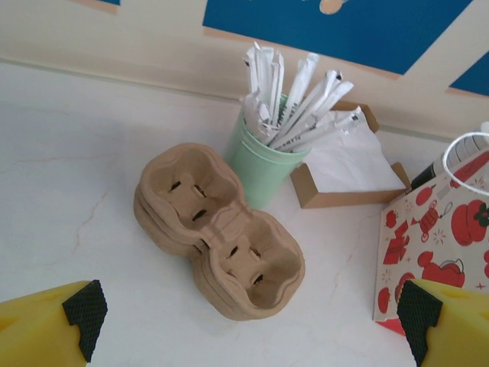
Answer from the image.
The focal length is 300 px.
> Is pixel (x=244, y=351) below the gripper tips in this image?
Yes.
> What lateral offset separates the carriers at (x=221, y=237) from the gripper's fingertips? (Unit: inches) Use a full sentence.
The lateral offset of the carriers at (x=221, y=237) from the gripper fingertips is 1 inch to the left.
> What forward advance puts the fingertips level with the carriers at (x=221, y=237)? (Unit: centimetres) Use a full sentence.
Along the tool axis, the carriers at (x=221, y=237) sits beyond the tool tip by 20 centimetres.
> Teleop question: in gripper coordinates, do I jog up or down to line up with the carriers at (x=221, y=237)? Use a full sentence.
To aim directly at the carriers at (x=221, y=237), the end effector must shift, in its own frame, down.
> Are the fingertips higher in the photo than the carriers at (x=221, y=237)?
No.
